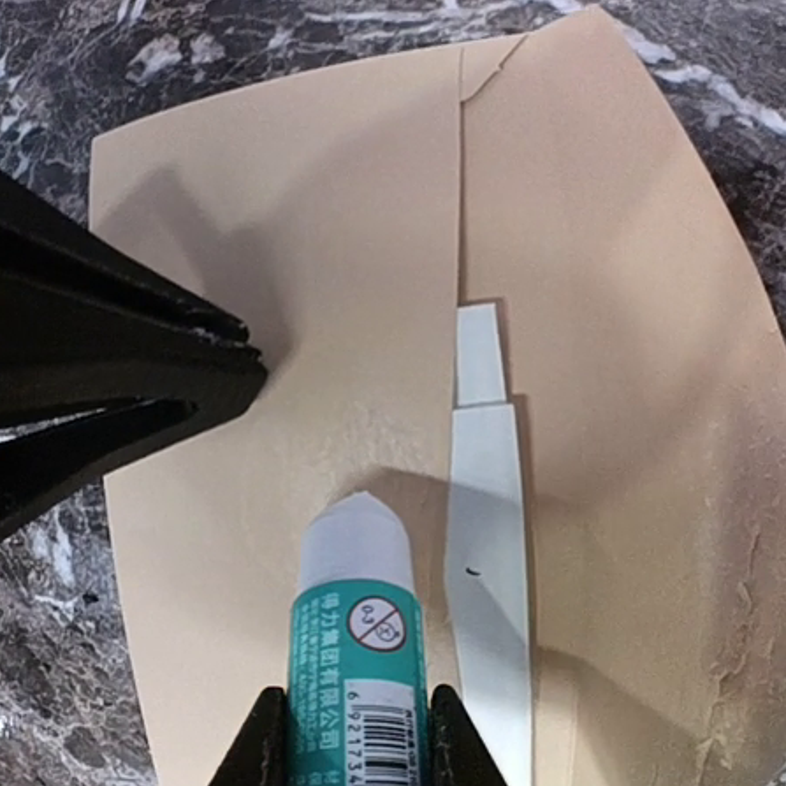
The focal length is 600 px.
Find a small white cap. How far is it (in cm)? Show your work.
Pixel: (357, 540)
Edge pixels: (302, 543), (408, 542)
Apparent size = √((408 - 302)² + (543 - 542)²) = 106 px
Real size ≈ 1.9 cm
Distance = focal length · real size / apparent size = 600 · 1.9 / 106 = 10.8 cm
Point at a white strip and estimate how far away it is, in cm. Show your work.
Pixel: (479, 333)
Edge pixels: (477, 305), (482, 403)
Apparent size = √((482 - 477)² + (403 - 305)²) = 98 px
Real size ≈ 1.8 cm
Distance = focal length · real size / apparent size = 600 · 1.8 / 98 = 11.0 cm
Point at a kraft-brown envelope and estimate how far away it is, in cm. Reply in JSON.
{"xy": [322, 201], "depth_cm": 11.9}
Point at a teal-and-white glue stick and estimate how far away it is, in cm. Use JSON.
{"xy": [357, 655], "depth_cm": 8.5}
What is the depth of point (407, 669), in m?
0.085
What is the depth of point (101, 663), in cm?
14.8
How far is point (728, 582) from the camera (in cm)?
10.2
